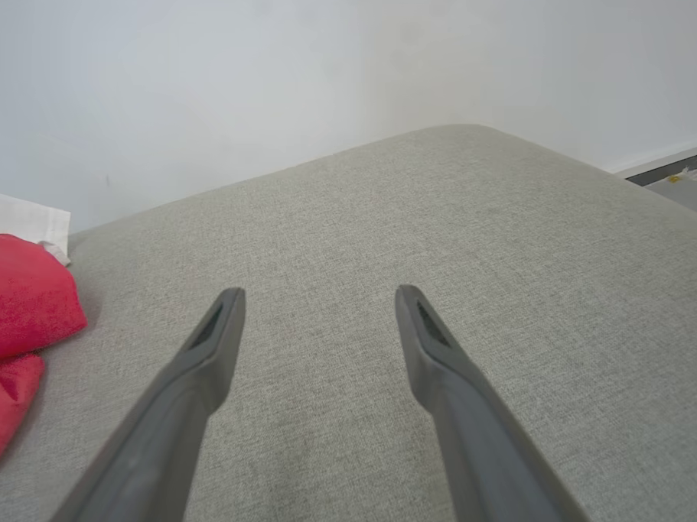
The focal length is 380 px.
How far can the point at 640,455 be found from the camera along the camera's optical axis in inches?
5.38

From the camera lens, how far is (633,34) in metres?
0.686

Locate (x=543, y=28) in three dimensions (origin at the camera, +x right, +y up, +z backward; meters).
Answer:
(0.319, 0.380, -0.637)

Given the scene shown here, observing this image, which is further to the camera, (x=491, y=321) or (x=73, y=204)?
(x=73, y=204)

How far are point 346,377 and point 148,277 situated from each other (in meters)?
0.179

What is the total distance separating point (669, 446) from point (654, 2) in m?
0.849

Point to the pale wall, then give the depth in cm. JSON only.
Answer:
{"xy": [226, 60], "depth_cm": 53.3}

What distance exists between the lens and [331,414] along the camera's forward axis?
165 mm

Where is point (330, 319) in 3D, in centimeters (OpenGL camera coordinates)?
(-1.0, -3.3, -20.9)

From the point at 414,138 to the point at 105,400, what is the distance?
1.283 ft

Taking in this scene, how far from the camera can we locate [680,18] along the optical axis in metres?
0.694

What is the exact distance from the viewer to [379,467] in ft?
0.481

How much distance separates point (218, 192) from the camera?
1.335 feet

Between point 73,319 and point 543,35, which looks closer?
point 73,319

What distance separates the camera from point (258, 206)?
0.346 meters

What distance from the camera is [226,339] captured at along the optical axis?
90mm

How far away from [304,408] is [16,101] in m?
0.597

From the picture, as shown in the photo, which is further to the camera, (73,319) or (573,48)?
(573,48)
